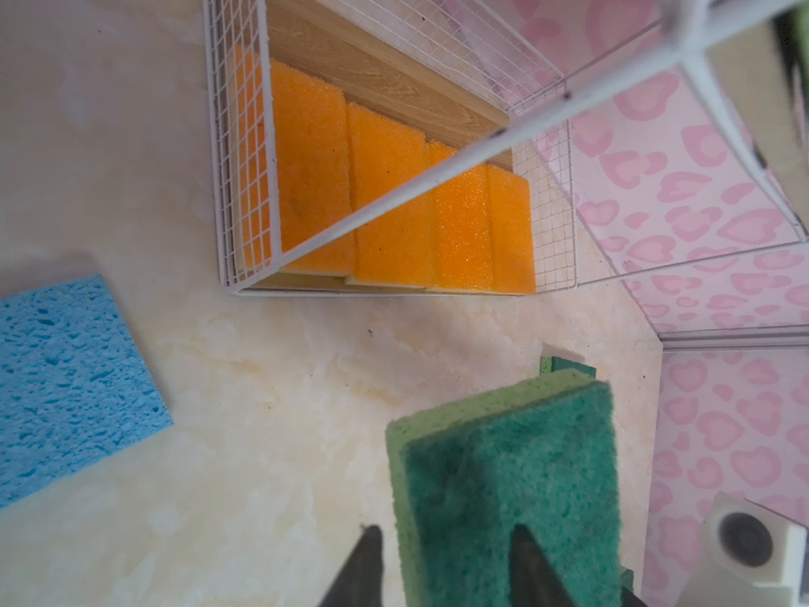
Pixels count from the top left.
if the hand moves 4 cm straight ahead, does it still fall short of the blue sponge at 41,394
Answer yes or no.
yes
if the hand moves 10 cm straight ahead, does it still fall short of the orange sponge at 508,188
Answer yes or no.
yes
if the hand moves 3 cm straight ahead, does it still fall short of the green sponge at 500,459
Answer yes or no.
no
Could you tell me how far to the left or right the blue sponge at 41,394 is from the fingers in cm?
left: 17.2 cm
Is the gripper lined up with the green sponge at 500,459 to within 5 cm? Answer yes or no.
yes
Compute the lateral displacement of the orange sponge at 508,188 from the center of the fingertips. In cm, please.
right: 6.9 cm
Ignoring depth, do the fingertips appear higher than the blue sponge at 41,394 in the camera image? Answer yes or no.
no
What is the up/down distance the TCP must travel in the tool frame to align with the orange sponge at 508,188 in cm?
up: 4.1 cm
